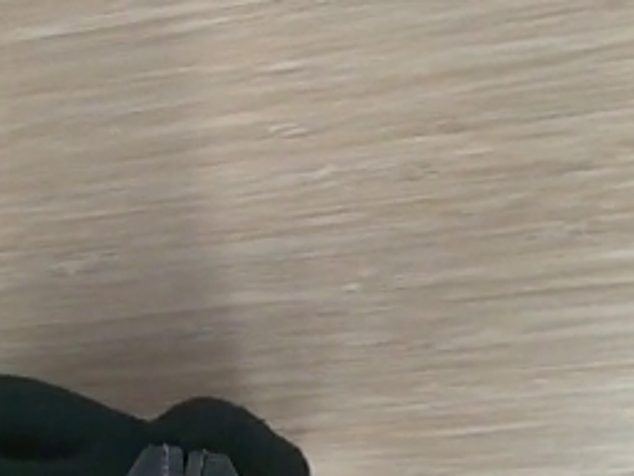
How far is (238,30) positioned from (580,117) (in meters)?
0.123

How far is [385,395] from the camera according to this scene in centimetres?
33.6

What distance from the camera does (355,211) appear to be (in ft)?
1.137

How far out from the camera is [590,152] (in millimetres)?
343

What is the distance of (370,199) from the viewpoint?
1.138 feet

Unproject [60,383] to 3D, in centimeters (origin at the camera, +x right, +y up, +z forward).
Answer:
(-9.4, -5.3, 34.6)

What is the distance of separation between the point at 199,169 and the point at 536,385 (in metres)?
0.139

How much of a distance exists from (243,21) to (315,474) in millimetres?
164

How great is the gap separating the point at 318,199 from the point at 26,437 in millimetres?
130

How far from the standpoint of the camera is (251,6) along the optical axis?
362 millimetres

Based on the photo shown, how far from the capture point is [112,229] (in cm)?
35.3

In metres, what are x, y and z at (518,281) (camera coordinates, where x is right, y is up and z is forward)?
(0.067, -0.015, 0.338)

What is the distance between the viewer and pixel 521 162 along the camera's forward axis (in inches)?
13.57

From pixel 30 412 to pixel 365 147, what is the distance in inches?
5.80

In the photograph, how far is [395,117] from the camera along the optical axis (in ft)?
1.151

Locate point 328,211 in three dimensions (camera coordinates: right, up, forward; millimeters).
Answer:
(3, 8, 347)

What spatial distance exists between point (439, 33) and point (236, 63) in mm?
72

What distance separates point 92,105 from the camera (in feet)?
1.185
